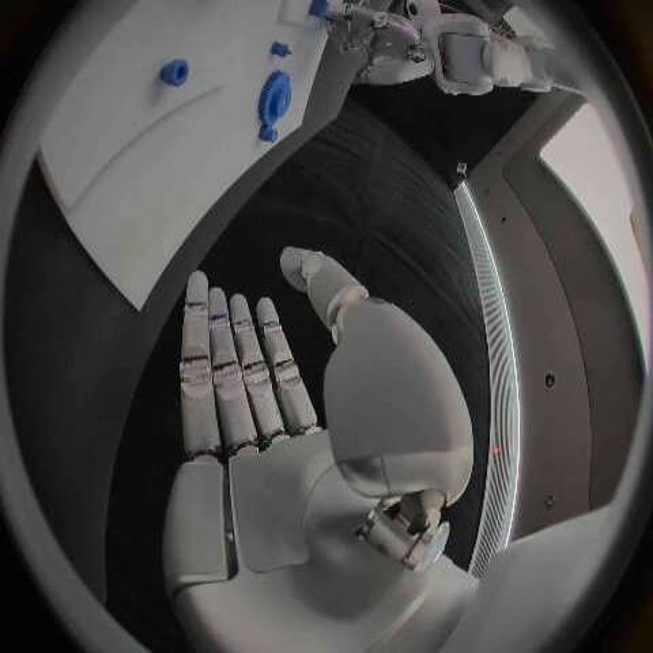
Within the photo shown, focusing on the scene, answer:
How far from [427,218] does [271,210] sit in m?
1.343

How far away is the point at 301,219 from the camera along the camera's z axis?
0.807 metres

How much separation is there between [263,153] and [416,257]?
1122 mm

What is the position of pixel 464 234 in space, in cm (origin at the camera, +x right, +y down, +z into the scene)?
(175.0, -89.1, 172.7)

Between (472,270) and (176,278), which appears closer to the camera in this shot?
(176,278)

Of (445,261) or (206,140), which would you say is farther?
(445,261)

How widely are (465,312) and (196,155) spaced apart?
65.48 inches

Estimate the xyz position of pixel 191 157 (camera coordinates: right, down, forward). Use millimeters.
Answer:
(-116, -120, 111)

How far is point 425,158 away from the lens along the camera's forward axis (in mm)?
1997

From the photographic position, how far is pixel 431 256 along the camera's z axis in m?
1.173

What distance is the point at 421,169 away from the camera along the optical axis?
1727 mm

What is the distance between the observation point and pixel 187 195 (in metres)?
0.131

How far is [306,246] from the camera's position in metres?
0.766

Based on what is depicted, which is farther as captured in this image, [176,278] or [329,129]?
[329,129]

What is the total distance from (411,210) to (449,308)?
0.685m

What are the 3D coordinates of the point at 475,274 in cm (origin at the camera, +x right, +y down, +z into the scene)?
(166.4, -44.5, 153.3)

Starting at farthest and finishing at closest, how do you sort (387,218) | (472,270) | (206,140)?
1. (472,270)
2. (387,218)
3. (206,140)

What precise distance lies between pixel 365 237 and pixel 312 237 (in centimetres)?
31.2

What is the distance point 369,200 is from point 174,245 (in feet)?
3.817

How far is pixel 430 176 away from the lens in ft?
5.924

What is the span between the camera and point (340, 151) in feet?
3.647

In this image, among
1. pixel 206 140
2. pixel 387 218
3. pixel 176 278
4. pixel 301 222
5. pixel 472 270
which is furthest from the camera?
pixel 472 270

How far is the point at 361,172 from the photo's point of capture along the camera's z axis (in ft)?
3.677
